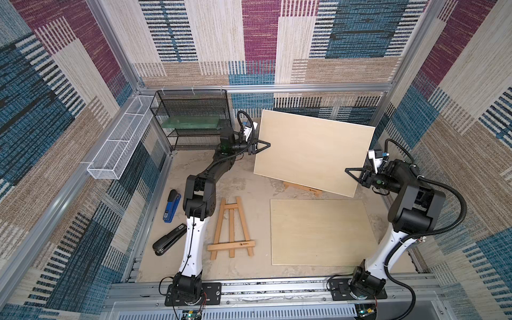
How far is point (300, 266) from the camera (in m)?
0.808
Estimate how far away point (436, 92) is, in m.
0.744
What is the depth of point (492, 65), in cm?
56.5
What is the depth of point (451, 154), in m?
0.693
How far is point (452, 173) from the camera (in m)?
0.690
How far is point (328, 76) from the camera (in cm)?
94.0
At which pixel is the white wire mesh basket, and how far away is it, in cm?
(112, 156), 73.2 cm
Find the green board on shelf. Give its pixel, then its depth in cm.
(173, 121), 100.3 cm
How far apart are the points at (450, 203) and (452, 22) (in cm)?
61.3
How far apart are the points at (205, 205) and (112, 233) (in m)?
0.446
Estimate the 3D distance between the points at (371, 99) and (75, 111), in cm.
123.6
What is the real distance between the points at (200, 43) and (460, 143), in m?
0.996
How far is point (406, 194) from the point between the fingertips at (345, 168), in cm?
30.1
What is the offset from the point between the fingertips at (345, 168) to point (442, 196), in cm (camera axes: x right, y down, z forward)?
11.8, 6.9, -31.2
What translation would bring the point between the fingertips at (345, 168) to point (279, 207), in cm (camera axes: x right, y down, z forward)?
-25.8, 18.8, 14.0
